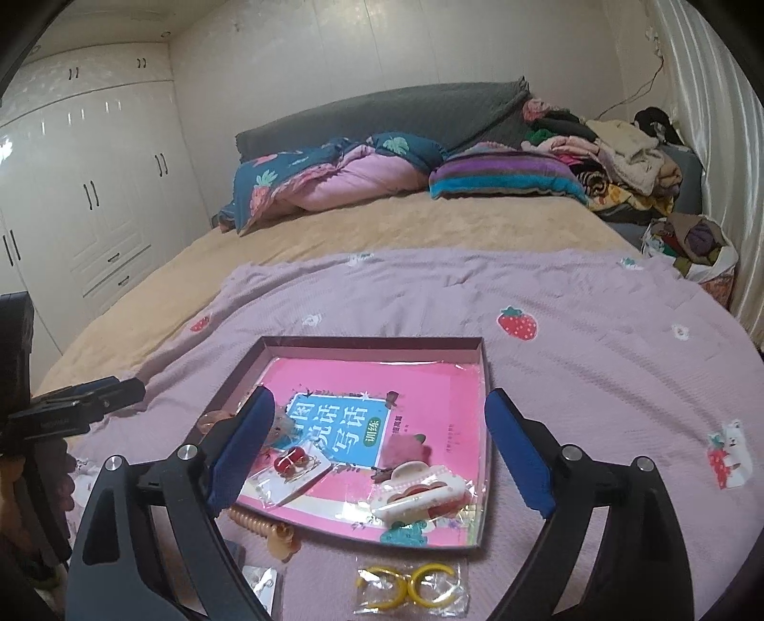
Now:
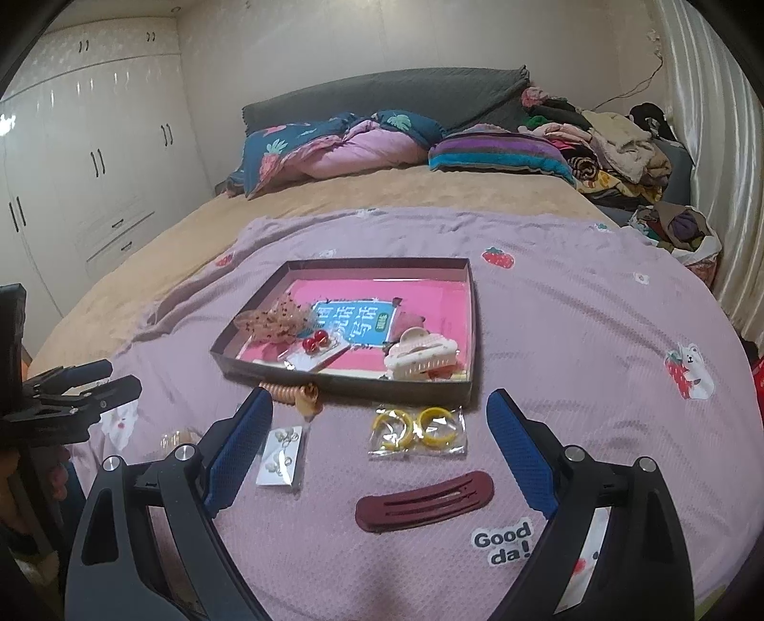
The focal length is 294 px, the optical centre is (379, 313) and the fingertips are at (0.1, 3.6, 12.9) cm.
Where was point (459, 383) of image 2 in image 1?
[464, 546]
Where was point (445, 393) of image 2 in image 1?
[446, 553]
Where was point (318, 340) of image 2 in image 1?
[294, 460]
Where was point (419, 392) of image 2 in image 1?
[415, 549]
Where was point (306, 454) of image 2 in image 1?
[283, 601]
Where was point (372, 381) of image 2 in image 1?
[357, 534]
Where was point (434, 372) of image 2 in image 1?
[435, 510]
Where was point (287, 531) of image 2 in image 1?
out of view
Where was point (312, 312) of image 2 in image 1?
[289, 409]
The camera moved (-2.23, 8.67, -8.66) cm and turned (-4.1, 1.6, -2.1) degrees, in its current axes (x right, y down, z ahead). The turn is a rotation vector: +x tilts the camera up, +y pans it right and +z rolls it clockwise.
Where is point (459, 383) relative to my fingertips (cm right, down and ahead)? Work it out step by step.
In image 1: (464, 546)
Lens distortion: too large to triangulate
Estimated depth ~ 24.1 cm
Right of the camera ~ 6.9 cm
Down from the camera ~ 6.0 cm
From the fingertips = (right, down, depth) - fingertips = (6.9, 6.0, 24.1) - (0.1, 3.6, 12.9) = (6.8, 2.4, 11.2) cm
Is that point where the fingertips would close? no
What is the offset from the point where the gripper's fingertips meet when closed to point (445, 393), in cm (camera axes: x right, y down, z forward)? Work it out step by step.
In image 1: (446, 553)
Lens distortion: too large to triangulate
Estimated depth ~ 25.1 cm
Right of the camera ~ 5.9 cm
Down from the camera ~ 7.1 cm
From the fingertips = (right, down, depth) - fingertips = (5.9, 7.1, 25.1) - (0.1, 3.6, 12.9) = (5.8, 3.5, 12.2) cm
Is that point where the fingertips would close? no
